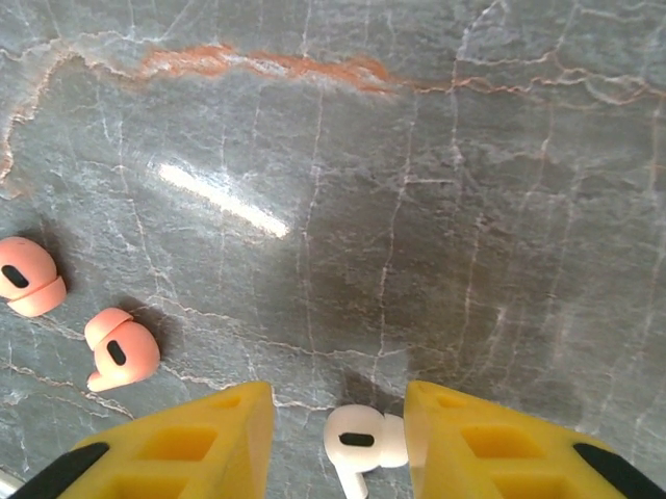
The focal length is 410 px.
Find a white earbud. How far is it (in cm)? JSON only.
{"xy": [364, 441], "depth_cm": 9.6}
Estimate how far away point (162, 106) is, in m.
0.09
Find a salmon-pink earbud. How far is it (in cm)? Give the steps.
Pixel: (126, 348)
Opposite edges: (108, 309), (127, 384)
Apparent size = √((127 − 108)² + (384 − 309)²) = 77 px
True size ≈ 2.0 cm
Depth = focal length × true size ÷ apparent size = 410 × 2.0 ÷ 77 = 10.6 cm
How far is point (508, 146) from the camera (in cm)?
7.6
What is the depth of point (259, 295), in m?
0.10
